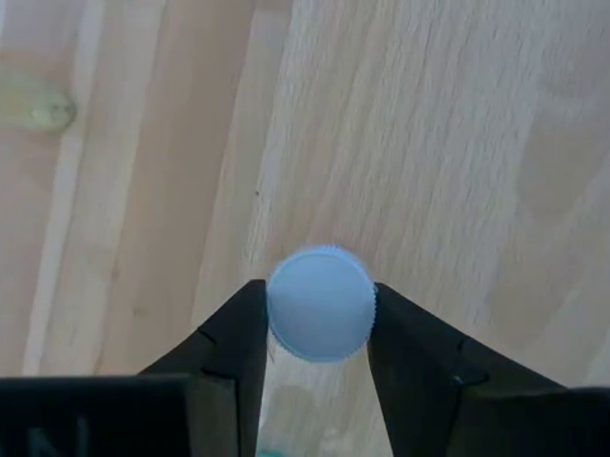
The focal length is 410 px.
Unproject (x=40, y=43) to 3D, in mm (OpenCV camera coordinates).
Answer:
(-144, -100, 214)

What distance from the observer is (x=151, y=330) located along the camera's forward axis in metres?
0.213

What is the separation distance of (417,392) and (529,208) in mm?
99

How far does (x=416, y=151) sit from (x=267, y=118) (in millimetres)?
81

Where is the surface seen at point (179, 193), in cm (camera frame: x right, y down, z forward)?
(-6.4, -1.8, 20.8)

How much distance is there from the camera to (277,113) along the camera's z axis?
155 millimetres

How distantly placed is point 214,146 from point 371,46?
0.302 ft

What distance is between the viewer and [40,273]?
0.221 m

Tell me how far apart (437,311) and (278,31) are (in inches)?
5.76

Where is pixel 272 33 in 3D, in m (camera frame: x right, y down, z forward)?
(-0.016, -0.094, 0.198)

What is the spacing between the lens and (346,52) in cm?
15.0

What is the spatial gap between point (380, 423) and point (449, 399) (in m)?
0.106

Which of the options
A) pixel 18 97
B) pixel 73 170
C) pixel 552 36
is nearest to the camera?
pixel 552 36

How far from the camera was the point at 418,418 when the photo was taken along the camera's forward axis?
0.073m

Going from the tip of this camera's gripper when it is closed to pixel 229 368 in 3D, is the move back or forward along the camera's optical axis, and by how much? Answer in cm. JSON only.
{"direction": "back", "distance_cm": 4.9}

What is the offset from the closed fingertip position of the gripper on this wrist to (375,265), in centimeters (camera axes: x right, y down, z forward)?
(2.1, -0.6, 4.4)

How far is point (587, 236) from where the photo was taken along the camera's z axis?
0.472 ft

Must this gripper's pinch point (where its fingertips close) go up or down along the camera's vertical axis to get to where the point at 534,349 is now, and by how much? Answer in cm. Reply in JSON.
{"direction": "down", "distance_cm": 2.3}

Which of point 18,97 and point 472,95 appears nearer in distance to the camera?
point 472,95

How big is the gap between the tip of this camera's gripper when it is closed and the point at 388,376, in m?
0.029

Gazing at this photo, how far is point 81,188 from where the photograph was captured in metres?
0.215

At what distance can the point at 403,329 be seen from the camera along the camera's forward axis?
0.078m

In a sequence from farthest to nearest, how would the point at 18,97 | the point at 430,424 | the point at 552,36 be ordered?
1. the point at 18,97
2. the point at 552,36
3. the point at 430,424

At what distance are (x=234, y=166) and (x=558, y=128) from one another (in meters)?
0.135

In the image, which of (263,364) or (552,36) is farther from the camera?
(552,36)

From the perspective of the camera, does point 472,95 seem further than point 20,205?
No

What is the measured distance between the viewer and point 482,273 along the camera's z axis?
0.149 meters
